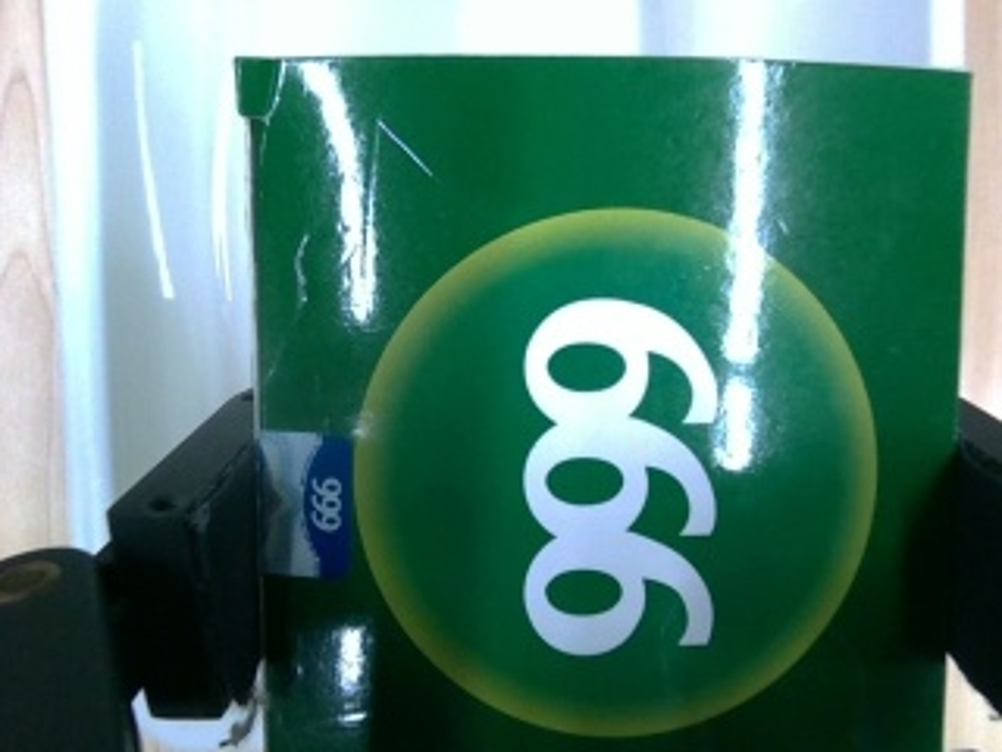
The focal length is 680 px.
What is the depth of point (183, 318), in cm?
23.7
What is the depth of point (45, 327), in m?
0.23
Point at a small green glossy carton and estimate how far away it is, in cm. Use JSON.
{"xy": [609, 258], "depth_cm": 7.3}
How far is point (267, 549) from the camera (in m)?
0.08
